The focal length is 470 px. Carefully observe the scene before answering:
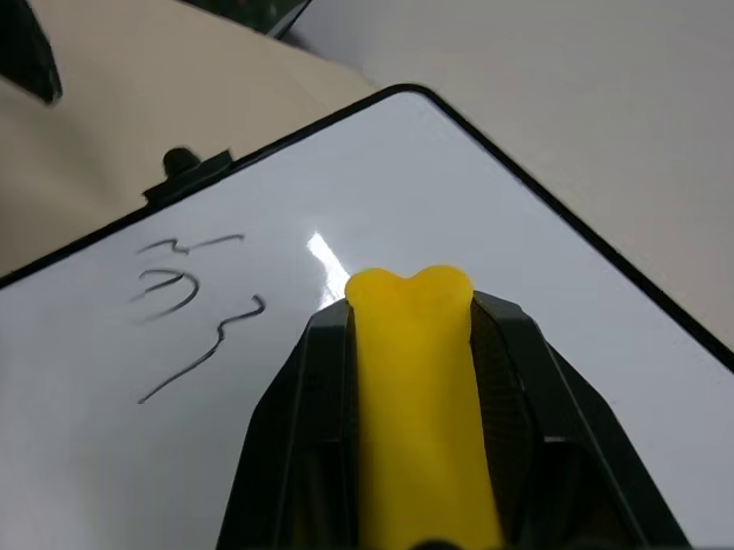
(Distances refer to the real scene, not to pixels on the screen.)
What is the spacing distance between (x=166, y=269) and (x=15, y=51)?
0.305 ft

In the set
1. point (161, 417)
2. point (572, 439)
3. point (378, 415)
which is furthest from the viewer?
point (161, 417)

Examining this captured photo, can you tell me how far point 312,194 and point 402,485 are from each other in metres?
0.100

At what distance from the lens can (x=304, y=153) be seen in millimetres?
162

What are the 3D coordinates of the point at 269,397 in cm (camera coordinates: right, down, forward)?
(-1.5, 1.8, 6.9)

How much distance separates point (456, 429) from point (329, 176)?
0.099 m

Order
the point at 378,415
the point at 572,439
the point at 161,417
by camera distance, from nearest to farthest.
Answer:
the point at 572,439
the point at 378,415
the point at 161,417

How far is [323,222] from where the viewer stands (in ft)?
0.484

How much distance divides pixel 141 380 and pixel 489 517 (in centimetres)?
9.4

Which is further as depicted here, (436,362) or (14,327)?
(14,327)

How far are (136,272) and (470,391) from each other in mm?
106

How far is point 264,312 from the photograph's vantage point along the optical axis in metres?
0.133

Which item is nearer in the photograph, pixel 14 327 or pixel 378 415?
pixel 378 415

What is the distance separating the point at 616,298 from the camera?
119 millimetres

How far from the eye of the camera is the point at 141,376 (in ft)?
0.406

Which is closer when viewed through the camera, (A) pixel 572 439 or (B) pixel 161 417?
(A) pixel 572 439

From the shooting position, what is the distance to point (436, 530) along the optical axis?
0.074 meters

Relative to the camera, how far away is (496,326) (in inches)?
3.19

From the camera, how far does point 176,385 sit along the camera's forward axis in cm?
12.2

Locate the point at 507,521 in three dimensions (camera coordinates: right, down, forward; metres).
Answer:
(0.021, 0.038, 0.071)

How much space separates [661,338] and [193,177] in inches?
5.77

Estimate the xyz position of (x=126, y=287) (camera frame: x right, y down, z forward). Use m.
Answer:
(-0.071, 0.004, 0.137)

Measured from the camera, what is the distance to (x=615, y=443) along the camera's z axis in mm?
62
